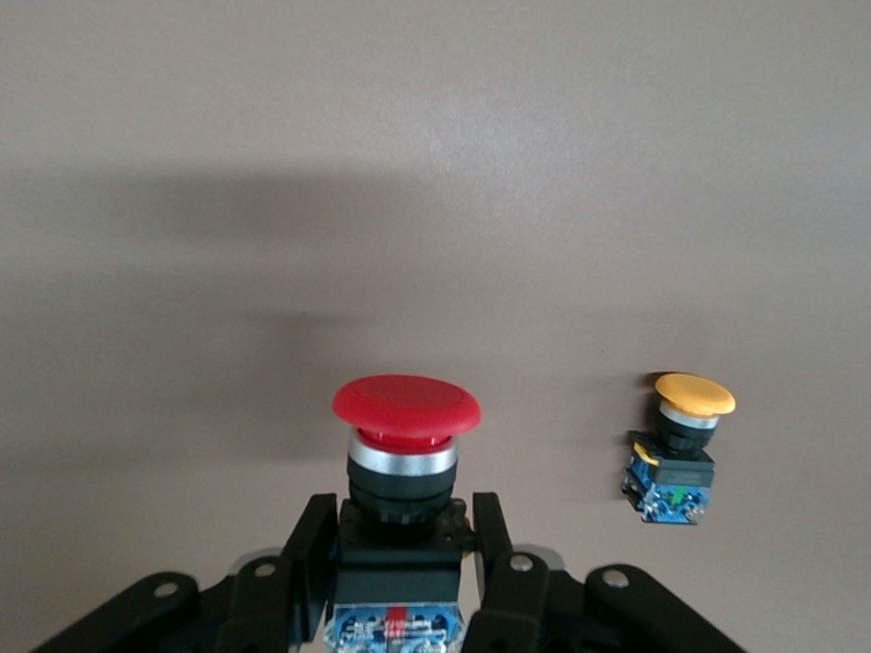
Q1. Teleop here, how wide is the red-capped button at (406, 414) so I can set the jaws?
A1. Around 0.036 m.

